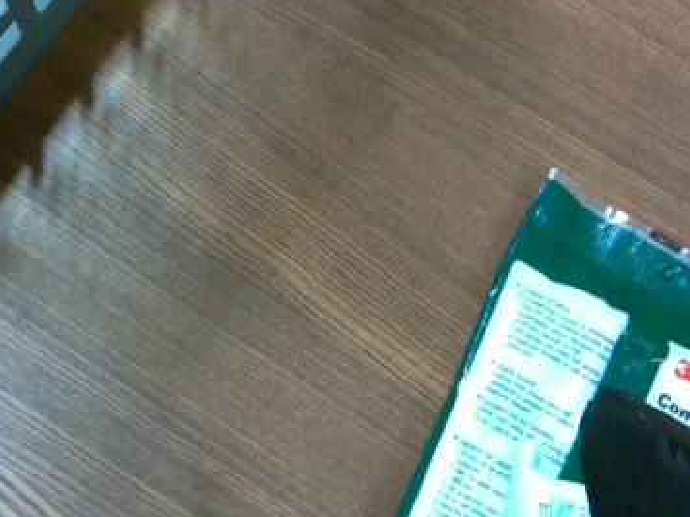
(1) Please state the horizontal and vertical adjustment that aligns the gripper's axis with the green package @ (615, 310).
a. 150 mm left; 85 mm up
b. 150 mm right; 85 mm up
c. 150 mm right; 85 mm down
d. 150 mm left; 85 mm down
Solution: c. 150 mm right; 85 mm down
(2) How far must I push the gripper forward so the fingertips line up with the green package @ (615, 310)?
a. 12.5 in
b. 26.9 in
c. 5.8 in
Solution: c. 5.8 in
